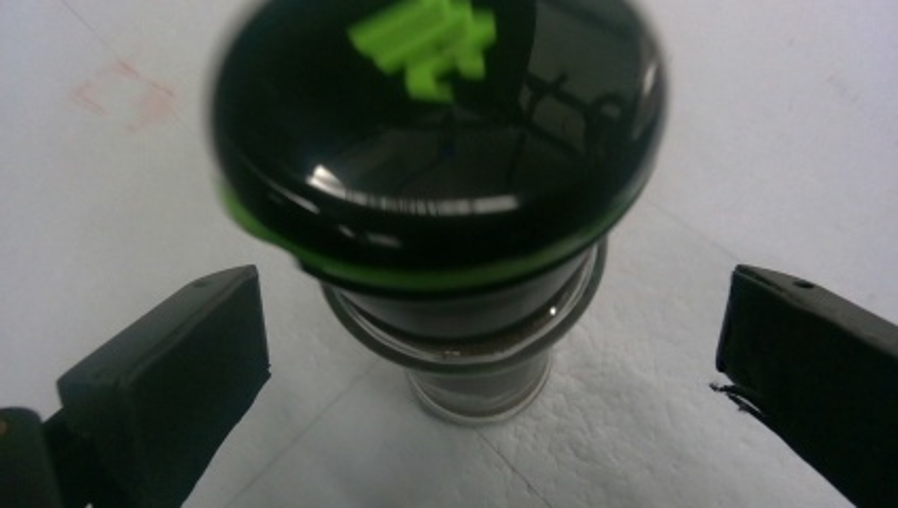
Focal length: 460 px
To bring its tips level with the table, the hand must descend 0.033m.
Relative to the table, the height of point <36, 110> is 0.000m.
